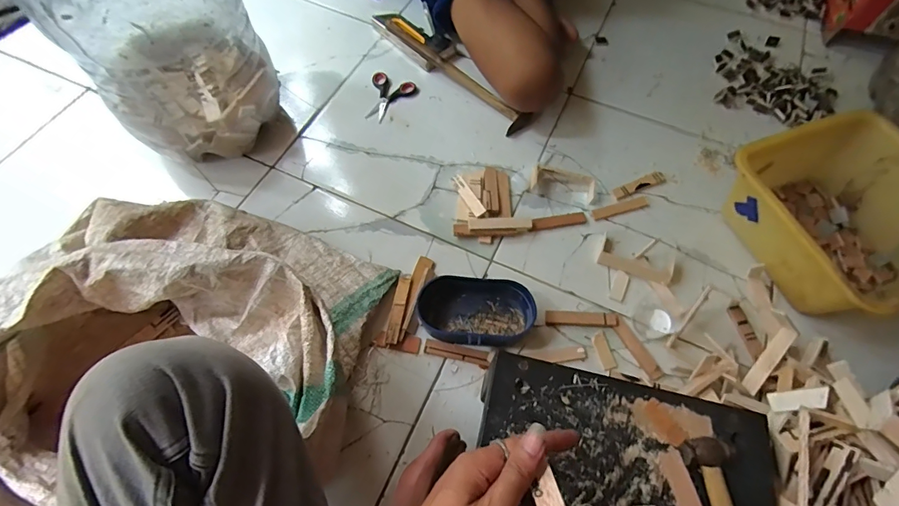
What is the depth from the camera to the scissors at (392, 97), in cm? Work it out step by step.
Edge pixels: (382, 71), (366, 119)
Actual size across the view ≈ 9.5 cm
Apparent size = √((382 − 366)² + (119 − 71)²) = 51 px
Focal length ≈ 430 px
Distance from the camera = focal length × actual size / apparent size = 430 × 9.5 / 51 = 80.1 cm
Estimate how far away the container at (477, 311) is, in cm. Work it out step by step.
Edge pixels: (415, 307), (537, 316)
Actual size across the view ≈ 17.0 cm
Apparent size = √((537 − 415)² + (316 − 307)²) = 122 px
Distance from the camera = focal length × actual size / apparent size = 430 × 17.0 / 122 = 59.9 cm
